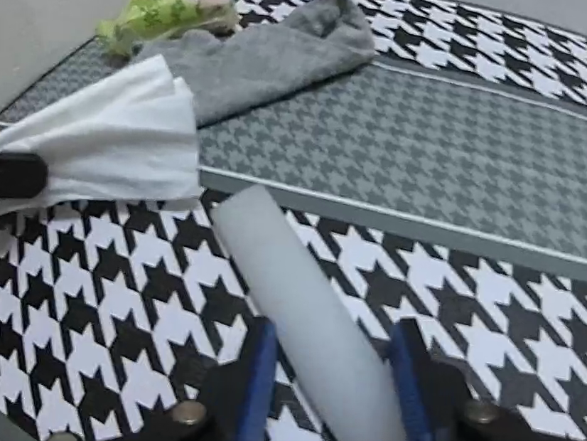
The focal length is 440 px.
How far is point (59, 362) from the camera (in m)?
0.121
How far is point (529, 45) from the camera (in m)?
0.265
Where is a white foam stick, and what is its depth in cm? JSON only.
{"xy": [349, 386], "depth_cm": 10.9}
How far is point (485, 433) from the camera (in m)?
0.070
